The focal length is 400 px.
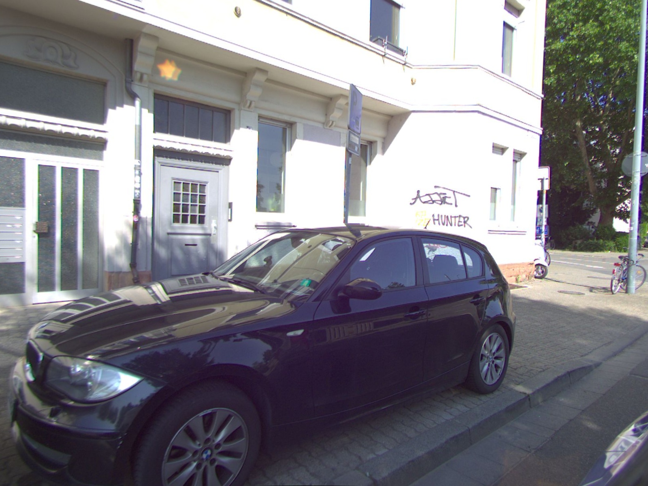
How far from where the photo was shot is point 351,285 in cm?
447

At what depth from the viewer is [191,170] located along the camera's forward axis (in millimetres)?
7203

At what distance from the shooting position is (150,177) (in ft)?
21.4

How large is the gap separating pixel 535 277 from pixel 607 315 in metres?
5.20

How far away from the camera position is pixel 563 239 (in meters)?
36.1

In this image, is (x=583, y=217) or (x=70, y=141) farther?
(x=583, y=217)

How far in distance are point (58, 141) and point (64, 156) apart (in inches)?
8.5

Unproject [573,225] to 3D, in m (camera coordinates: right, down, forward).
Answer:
(20.87, -1.44, 34.55)

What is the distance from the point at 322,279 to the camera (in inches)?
160

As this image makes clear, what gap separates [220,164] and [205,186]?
496 millimetres

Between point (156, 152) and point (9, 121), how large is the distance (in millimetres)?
2025

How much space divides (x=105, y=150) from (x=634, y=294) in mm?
11431

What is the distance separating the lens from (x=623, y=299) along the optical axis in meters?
8.97

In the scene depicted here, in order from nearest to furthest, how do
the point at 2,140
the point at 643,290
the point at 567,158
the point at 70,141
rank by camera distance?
the point at 2,140 → the point at 70,141 → the point at 643,290 → the point at 567,158

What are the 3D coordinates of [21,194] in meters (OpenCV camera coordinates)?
(-4.31, -0.67, 5.54)

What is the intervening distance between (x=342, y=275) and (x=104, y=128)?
4601mm

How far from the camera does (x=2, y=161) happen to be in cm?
540

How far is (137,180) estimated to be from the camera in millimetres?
6251

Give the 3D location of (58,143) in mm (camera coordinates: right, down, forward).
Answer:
(-3946, -1426, 5796)

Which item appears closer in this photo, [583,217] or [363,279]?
[363,279]

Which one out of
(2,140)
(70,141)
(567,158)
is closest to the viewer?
(2,140)

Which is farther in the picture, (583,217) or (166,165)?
(583,217)

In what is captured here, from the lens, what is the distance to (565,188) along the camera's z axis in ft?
122
